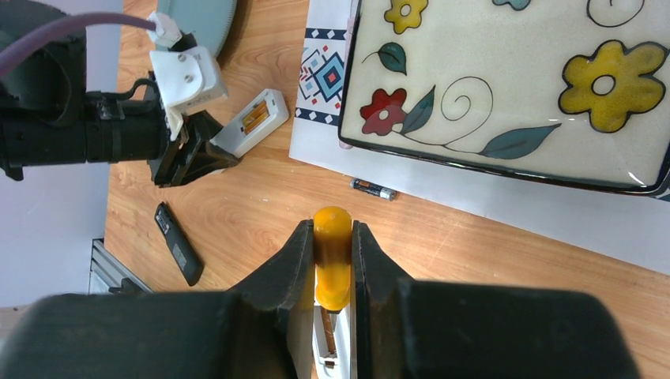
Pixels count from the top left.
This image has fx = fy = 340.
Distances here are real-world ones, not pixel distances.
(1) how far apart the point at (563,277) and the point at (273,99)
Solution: About 29.0 cm
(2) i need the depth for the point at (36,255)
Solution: About 69.7 cm
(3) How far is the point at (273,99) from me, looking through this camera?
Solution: About 35.2 cm
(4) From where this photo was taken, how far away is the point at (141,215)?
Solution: About 61.0 cm
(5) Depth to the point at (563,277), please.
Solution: About 20.7 cm
